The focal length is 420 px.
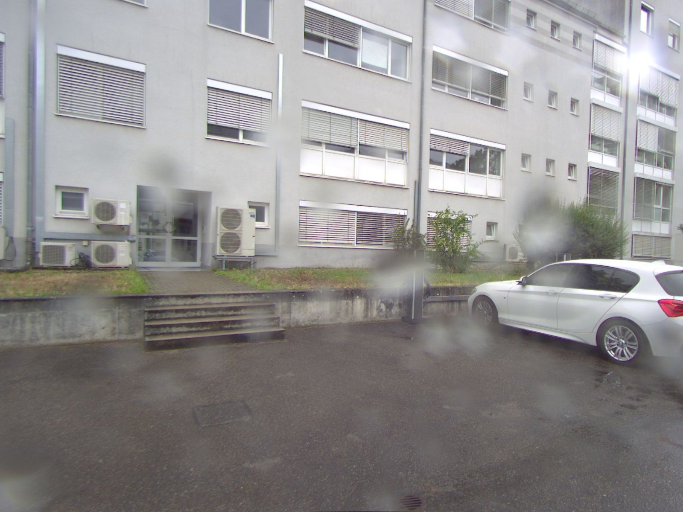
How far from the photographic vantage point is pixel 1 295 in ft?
19.3

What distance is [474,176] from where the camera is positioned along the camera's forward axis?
1733cm

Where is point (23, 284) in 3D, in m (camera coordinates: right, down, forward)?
(-4.92, 0.43, 6.83)

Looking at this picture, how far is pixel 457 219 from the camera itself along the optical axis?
1363 centimetres

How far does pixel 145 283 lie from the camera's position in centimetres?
755

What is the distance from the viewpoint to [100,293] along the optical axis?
640cm

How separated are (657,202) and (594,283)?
2389 centimetres

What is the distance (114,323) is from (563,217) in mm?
12632

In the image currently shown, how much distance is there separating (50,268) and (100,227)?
155 centimetres

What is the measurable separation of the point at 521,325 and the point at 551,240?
7.03 metres

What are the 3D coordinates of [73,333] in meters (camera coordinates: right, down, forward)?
(-3.82, 1.07, 6.24)

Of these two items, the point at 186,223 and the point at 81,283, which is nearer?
the point at 81,283

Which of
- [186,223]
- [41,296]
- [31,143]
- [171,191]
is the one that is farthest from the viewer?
[186,223]

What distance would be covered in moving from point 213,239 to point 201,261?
1.60 m

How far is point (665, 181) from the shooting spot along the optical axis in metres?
24.4

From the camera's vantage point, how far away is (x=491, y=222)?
17928mm

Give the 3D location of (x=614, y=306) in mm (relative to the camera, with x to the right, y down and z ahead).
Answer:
(3871, 694, 5731)

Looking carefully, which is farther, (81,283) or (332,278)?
(332,278)

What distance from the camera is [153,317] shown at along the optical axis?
647 centimetres

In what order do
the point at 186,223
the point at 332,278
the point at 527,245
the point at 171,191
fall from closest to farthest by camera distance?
the point at 332,278 → the point at 527,245 → the point at 171,191 → the point at 186,223

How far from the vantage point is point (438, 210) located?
14255mm

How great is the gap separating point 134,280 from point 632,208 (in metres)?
25.2

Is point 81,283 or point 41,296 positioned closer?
point 41,296
